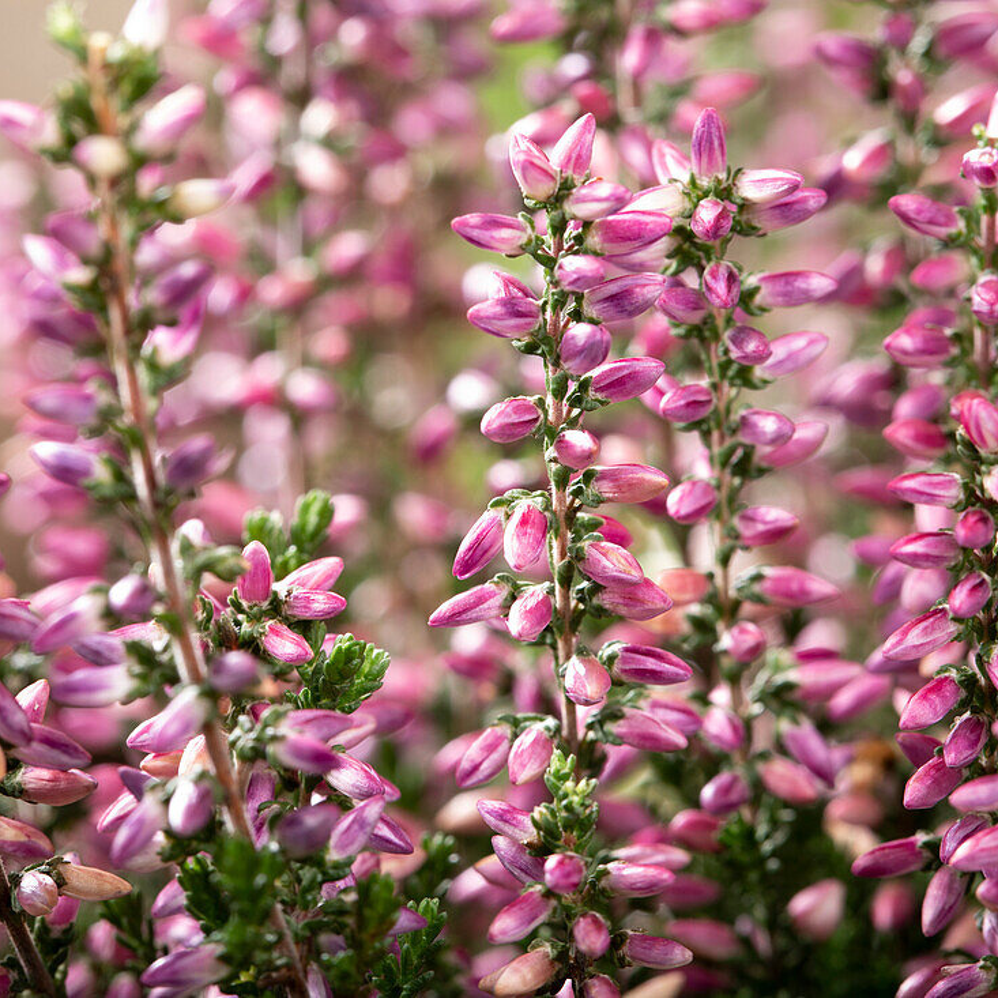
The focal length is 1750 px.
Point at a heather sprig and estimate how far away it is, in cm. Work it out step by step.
Pixel: (573, 571)
Edge pixels: (568, 134), (573, 985)
Apparent span = √((573 - 568)² + (985 - 134)²) = 851 px
Physical span ≈ 4.6 cm
Distance from the camera = focal length · physical span / apparent span = 1750 · 4.6 / 851 = 9.5 cm
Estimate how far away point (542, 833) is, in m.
0.094
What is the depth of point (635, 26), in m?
0.125
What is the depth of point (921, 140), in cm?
12.0
